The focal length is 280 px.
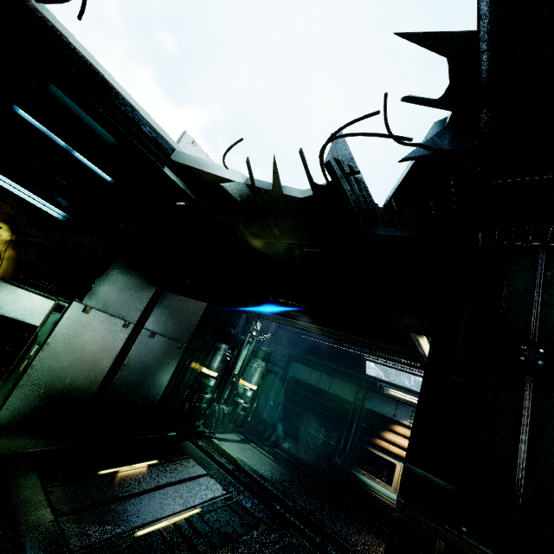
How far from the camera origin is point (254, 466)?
7273 mm

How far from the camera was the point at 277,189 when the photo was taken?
243cm

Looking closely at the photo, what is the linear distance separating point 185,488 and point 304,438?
6700 mm

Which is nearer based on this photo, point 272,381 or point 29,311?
point 29,311

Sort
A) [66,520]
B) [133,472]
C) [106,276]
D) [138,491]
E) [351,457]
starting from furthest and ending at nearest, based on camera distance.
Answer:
[351,457]
[106,276]
[133,472]
[138,491]
[66,520]

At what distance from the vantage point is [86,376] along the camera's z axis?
656 centimetres

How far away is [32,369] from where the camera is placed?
5.79 m

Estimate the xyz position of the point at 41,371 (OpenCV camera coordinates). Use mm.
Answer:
(-5026, 2020, 5902)

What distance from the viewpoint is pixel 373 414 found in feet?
33.1

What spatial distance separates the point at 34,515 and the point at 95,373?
327 cm

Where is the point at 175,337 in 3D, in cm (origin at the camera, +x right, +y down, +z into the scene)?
(-303, 179, 825)

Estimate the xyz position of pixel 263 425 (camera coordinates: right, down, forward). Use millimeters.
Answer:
(-529, 5853, 10922)

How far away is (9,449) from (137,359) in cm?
284

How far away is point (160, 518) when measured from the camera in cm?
433

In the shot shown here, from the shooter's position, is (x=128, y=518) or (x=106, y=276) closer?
(x=128, y=518)

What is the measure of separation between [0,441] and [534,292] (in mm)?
7992

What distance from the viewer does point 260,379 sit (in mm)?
10125

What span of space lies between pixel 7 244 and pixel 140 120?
4.50 meters

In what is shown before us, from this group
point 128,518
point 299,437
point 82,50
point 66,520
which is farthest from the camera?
point 299,437

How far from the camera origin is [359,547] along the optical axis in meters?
5.38

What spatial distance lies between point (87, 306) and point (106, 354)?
1.31 metres

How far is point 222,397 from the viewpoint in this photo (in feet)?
30.3
